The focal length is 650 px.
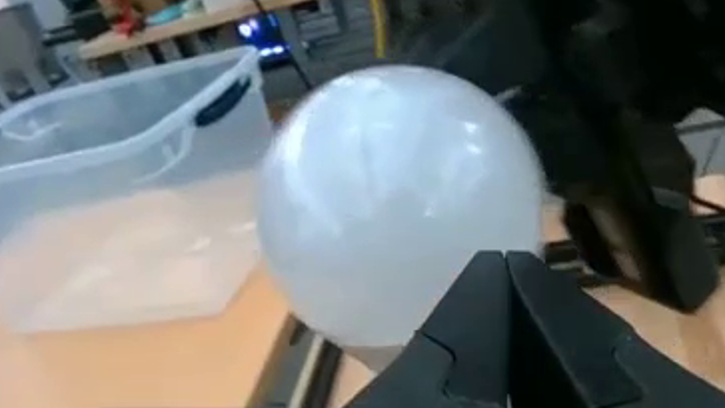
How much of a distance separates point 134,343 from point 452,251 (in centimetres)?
86.0

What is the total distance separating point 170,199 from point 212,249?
0.343ft

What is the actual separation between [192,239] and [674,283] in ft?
2.412

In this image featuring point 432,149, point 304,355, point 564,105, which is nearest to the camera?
point 432,149

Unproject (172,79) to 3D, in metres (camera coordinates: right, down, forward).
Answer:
(-0.283, -0.191, 1.020)

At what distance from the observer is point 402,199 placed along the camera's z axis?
118 mm

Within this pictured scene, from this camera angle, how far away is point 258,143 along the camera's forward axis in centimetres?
94.8

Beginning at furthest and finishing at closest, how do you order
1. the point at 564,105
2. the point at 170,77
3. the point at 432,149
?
the point at 170,77 → the point at 564,105 → the point at 432,149

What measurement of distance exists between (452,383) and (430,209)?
0.186 ft

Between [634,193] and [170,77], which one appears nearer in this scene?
[634,193]

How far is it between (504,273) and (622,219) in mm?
109

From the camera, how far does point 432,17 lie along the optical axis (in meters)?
0.177

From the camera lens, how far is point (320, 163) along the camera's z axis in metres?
0.123

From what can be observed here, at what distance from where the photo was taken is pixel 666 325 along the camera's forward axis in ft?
2.028

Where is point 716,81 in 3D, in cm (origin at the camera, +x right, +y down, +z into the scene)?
(8.6, -3.0, 14.6)

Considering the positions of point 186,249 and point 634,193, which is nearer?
point 634,193

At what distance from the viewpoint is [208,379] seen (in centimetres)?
78.2

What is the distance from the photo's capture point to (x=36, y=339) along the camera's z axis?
100.2 centimetres

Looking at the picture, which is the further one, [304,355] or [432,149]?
[304,355]

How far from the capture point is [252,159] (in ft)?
3.068

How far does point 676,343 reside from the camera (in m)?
0.597

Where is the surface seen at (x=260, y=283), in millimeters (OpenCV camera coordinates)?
(-136, 108, 933)

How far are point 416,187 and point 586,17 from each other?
7.4 centimetres
